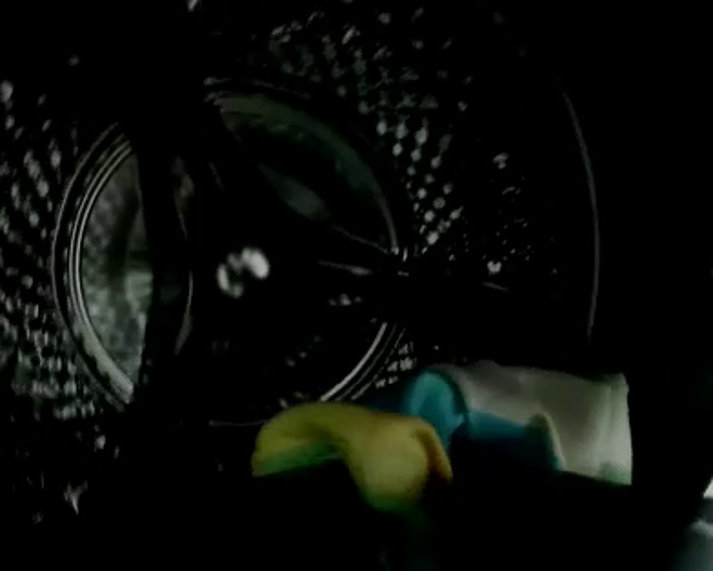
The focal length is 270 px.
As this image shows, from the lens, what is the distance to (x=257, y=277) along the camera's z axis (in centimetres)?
42.4

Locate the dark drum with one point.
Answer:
(110,259)

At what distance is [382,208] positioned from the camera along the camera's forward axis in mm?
451

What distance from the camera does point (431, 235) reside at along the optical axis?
389 millimetres

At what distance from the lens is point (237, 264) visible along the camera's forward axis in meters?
0.407

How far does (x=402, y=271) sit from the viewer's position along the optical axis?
1.536 feet
